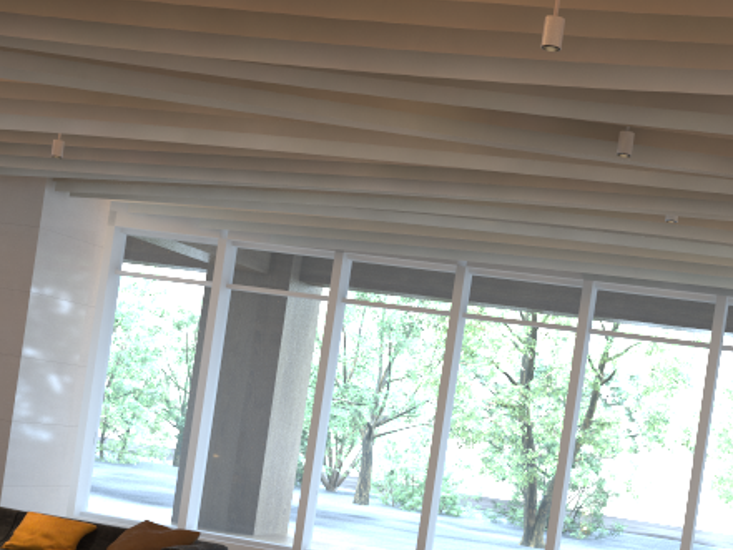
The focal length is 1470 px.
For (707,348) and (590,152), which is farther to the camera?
(707,348)

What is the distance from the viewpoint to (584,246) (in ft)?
46.7

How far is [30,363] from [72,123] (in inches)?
163

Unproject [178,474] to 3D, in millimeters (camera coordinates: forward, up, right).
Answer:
(16608, -2243, -2106)

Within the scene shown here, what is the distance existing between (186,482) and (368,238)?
343cm

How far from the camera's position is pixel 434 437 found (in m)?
15.5

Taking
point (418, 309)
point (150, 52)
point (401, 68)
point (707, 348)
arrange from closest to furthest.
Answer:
point (401, 68), point (150, 52), point (707, 348), point (418, 309)

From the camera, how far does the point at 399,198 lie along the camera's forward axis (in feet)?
40.2

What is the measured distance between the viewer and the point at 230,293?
54.8 ft

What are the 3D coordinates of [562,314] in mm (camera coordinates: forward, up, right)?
(15452, -416, 2062)

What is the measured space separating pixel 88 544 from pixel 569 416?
5.34 meters

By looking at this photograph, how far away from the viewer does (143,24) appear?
7807mm

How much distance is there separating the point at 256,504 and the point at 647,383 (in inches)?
178

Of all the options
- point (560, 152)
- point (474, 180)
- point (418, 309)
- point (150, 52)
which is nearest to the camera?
point (150, 52)

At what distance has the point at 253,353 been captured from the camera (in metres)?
16.5

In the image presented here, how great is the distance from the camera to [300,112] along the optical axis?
8.93m

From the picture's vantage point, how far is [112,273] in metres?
17.1

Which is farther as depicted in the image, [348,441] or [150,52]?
[348,441]

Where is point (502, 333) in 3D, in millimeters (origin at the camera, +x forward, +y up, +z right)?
(15632, -616, 1447)

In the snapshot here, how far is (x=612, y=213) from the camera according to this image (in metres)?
11.5

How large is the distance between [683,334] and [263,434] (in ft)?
15.6

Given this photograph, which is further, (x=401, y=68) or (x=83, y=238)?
(x=83, y=238)

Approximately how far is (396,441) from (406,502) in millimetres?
673
